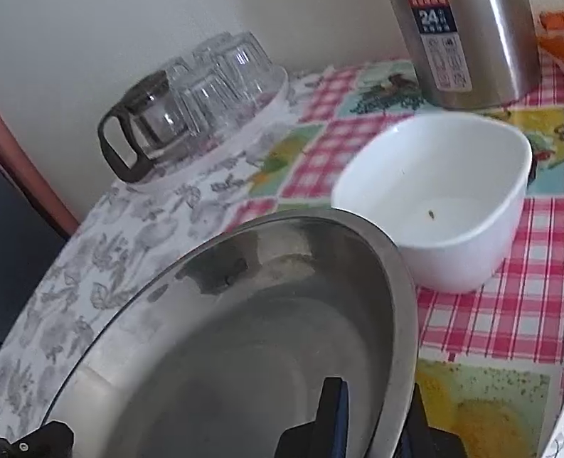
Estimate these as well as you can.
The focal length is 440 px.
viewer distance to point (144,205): 54.5 cm.
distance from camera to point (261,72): 56.2 cm.
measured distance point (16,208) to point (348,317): 144.7 cm.
